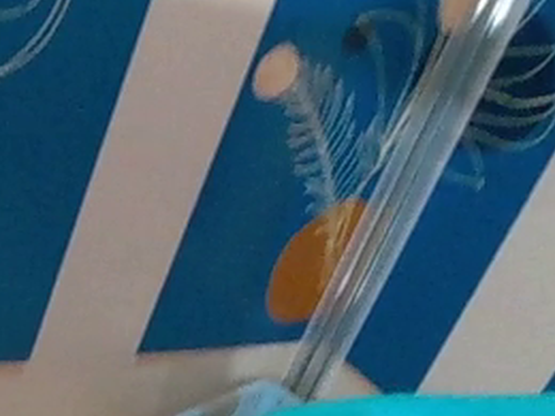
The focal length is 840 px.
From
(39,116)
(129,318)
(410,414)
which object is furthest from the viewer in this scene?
(129,318)

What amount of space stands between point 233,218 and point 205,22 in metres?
0.21

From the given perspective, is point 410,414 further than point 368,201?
No

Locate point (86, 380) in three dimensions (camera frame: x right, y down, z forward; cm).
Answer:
(-18.6, 17.0, 80.1)

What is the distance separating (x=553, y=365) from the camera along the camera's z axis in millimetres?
860

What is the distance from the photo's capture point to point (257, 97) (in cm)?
76.9

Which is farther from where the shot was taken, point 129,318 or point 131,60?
point 129,318

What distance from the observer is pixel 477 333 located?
3.002 feet

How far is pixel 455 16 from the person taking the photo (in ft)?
2.95

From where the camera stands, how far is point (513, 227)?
2.944 feet

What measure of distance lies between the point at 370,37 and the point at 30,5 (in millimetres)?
360

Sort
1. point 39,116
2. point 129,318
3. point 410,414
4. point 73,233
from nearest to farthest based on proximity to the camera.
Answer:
point 410,414
point 39,116
point 73,233
point 129,318

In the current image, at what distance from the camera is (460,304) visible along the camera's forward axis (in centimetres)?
93.0

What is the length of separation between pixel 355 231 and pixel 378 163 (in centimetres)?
8.5

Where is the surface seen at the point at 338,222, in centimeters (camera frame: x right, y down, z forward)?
(6.3, 1.7, 94.7)

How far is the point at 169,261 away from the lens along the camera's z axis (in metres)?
0.80

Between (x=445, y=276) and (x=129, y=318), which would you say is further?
(x=445, y=276)

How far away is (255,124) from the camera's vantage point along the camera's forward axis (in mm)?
784

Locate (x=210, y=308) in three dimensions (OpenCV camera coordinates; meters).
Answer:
(-0.070, 0.104, 0.872)

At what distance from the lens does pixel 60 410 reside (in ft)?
2.61

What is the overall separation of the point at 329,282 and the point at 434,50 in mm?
279

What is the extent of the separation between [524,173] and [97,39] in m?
0.47

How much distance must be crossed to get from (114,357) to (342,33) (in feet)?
1.23
